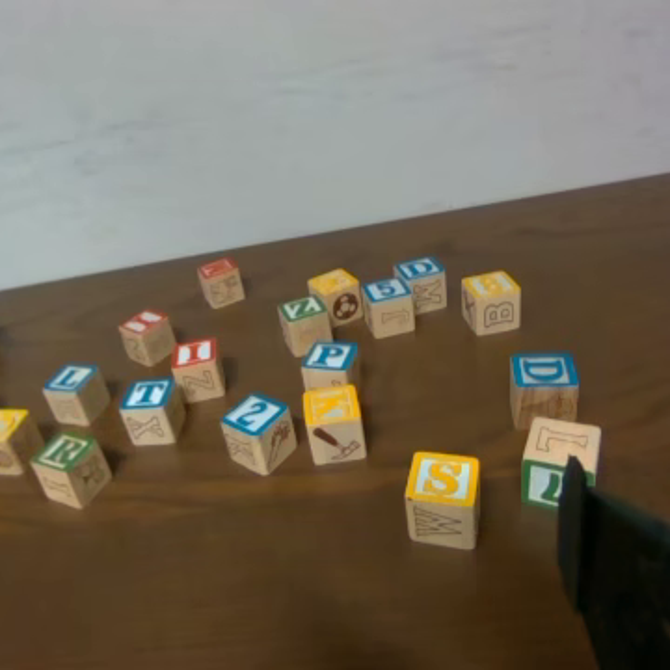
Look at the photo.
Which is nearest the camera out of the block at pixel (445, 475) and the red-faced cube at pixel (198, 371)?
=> block
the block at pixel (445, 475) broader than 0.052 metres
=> No
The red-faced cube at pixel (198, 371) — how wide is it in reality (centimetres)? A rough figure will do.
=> 3
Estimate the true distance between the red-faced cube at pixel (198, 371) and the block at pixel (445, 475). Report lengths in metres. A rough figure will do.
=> 0.18
